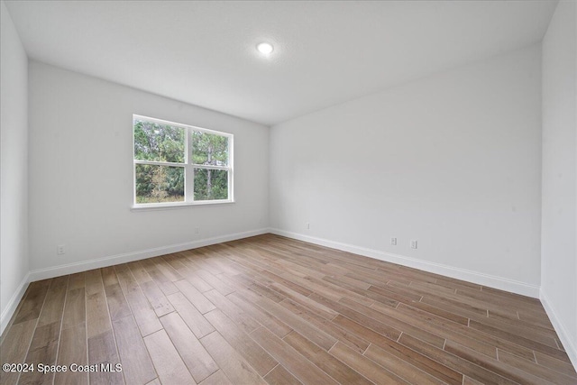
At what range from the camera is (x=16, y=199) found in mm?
2143

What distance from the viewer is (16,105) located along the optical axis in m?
2.11

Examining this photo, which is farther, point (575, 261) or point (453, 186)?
point (453, 186)

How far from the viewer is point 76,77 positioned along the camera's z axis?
110 inches

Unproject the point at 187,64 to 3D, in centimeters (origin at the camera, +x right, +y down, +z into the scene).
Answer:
(-126, -159, 262)

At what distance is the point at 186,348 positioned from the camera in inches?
59.9

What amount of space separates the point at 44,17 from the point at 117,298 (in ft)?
8.98

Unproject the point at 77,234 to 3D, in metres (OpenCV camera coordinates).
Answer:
(-2.82, 0.57, 2.83)

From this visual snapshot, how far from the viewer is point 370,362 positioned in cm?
140

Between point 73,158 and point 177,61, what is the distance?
74.4 inches

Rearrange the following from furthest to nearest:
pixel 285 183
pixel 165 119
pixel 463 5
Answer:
1. pixel 285 183
2. pixel 165 119
3. pixel 463 5

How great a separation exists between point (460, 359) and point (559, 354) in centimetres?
73

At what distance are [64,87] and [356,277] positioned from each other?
177 inches

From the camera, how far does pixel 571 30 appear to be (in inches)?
61.8

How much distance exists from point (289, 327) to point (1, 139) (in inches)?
111

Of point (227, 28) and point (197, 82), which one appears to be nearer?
point (227, 28)

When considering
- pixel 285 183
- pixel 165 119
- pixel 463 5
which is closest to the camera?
pixel 463 5

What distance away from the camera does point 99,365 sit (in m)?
1.38

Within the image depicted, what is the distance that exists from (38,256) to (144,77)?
8.62ft

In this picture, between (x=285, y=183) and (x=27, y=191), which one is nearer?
(x=27, y=191)

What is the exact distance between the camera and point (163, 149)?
144 inches

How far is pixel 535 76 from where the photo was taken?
87.4 inches

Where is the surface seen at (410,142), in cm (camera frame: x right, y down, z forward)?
(177, -72, 306)
